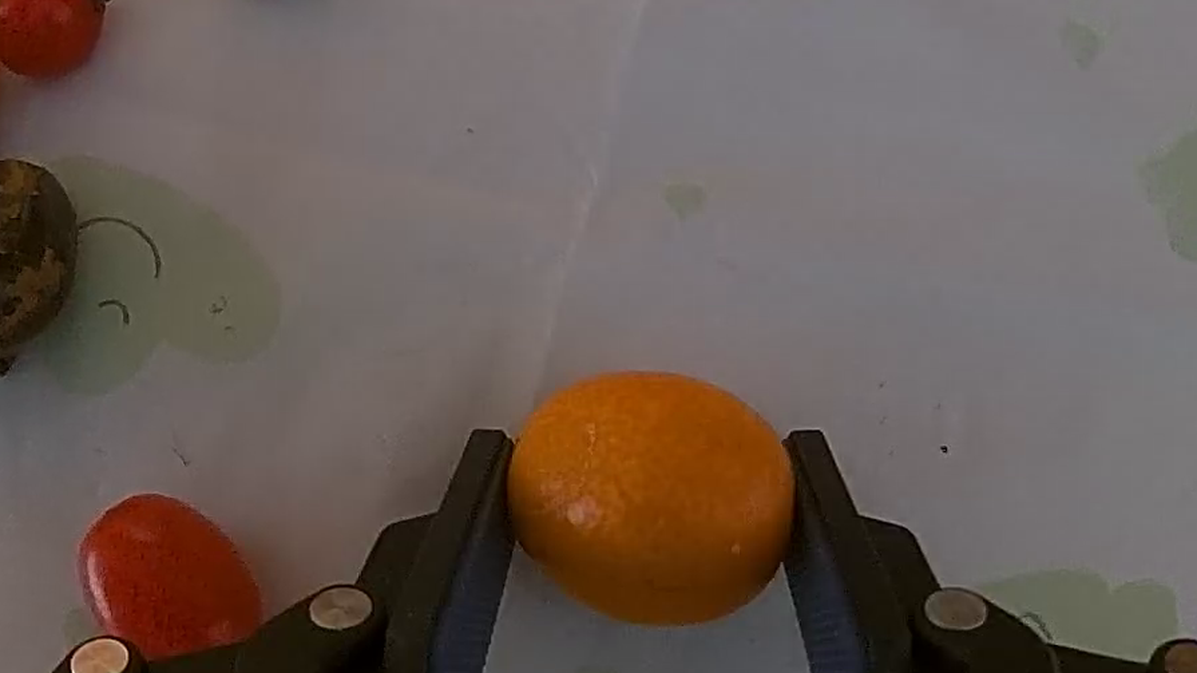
[request] Which side of centre would the red tomato @ 167,582 appear on in a copy of this photo wrongly mirrored left-to-right once, left or right? Format: JSON
[reply] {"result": "right"}
[request] Which direction should the orange @ 650,491 be nudged, left or right, to bring it sideways toward the red tomato @ 167,582 in the picture? Format: JSON
[reply] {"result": "left"}
